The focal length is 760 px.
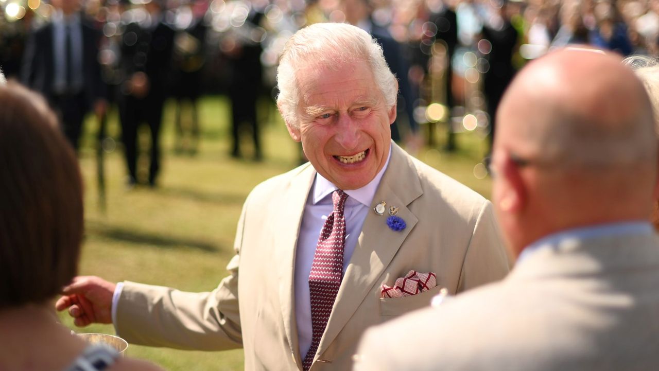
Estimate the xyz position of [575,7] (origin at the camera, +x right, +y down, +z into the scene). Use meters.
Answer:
(3.49, -2.52, 10.73)

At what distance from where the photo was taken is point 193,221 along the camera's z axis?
8.38 m

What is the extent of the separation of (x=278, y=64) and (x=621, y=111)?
5.71 feet

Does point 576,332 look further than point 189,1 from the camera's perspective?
No

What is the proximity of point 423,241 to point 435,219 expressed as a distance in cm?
8

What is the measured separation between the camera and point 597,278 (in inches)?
47.7

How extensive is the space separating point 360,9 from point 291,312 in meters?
6.82

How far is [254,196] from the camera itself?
2.78 meters

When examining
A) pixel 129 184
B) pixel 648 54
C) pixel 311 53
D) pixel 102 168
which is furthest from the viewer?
pixel 648 54

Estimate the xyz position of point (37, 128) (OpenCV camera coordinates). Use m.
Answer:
(-0.52, -0.10, 1.34)

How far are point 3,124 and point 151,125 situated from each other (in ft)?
30.0

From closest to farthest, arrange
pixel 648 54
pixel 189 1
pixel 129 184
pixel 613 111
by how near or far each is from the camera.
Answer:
pixel 613 111 → pixel 129 184 → pixel 648 54 → pixel 189 1

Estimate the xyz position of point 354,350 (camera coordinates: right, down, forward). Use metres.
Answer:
(0.08, 0.50, 2.30)

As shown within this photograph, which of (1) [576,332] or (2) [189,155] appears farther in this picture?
(2) [189,155]

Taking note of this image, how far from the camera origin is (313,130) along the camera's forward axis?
264 centimetres

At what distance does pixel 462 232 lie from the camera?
2.36m

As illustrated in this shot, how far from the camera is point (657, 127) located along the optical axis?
2.17 m

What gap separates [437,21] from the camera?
12.5m

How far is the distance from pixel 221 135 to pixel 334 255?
12751 mm

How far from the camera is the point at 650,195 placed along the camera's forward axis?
128 cm

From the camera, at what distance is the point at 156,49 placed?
10.4 metres

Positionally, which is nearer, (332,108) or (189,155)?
(332,108)

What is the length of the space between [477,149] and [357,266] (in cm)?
1088
